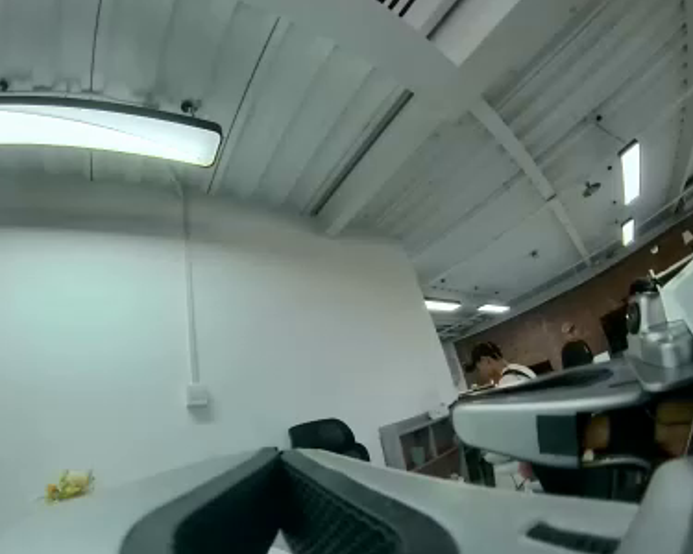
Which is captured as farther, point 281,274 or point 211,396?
point 281,274

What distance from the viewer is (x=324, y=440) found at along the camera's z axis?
113.4cm

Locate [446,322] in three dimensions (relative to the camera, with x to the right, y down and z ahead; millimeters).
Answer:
(1772, 762, 4907)

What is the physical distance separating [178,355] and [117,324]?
12.72 inches

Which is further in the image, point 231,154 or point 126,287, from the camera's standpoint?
point 231,154

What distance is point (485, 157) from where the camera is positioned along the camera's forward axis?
217.1 centimetres

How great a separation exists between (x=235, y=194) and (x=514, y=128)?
2.109m

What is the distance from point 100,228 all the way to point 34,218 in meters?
0.405

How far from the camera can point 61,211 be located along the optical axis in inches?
41.21

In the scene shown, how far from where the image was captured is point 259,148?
1609 millimetres

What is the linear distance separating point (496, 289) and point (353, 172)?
13.337 feet

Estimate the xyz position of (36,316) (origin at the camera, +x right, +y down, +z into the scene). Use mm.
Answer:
(-1321, 125, 733)

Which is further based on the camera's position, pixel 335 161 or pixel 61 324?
pixel 335 161

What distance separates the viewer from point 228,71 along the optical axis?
3.771 ft

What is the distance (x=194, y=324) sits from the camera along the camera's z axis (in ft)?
3.916

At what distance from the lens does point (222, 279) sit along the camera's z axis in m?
1.439

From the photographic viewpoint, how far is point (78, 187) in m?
1.184
